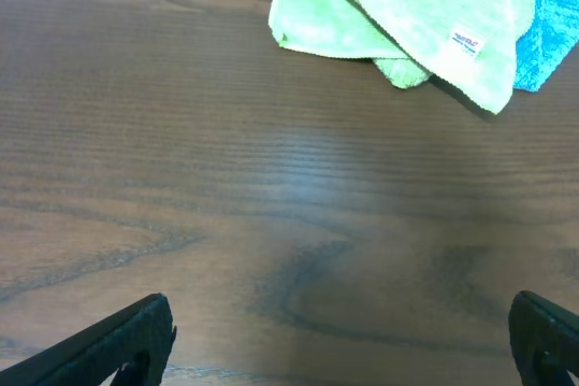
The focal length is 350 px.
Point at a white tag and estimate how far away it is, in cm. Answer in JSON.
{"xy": [463, 39], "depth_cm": 21.5}
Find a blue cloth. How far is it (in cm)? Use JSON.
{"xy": [564, 16], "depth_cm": 26.4}
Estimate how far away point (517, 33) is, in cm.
22.7
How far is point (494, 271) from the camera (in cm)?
19.3
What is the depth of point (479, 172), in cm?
22.2
